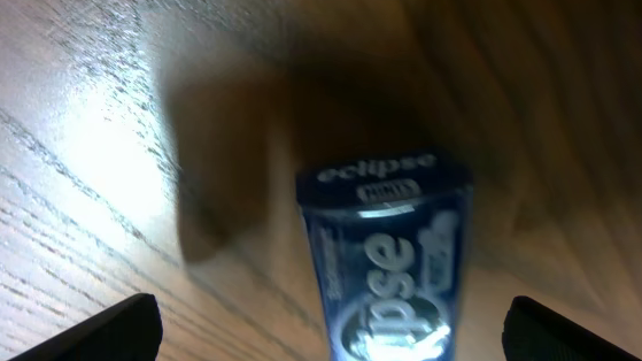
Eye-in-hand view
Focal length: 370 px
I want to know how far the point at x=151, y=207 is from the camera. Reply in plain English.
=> Roughly 9.8 cm from the viewpoint.
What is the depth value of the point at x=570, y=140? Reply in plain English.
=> That's 9.7 cm.
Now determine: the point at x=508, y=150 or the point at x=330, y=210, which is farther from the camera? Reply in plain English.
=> The point at x=508, y=150, I'd say.
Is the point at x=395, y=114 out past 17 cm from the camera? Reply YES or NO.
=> NO
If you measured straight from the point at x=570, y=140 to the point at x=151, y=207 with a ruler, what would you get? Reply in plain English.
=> Around 11.2 cm, point to point.
